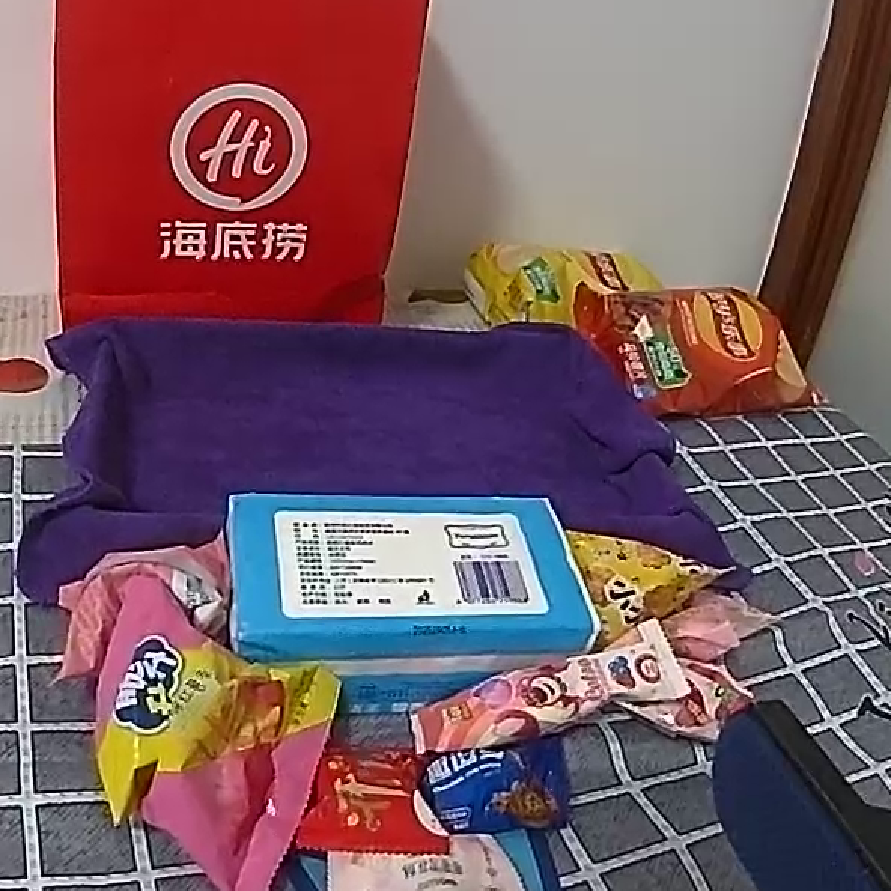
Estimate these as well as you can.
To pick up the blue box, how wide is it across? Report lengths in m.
Approximately 0.098 meters.

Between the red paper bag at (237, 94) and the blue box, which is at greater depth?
My answer is the red paper bag.

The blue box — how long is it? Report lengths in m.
Around 0.156 meters, longest side.

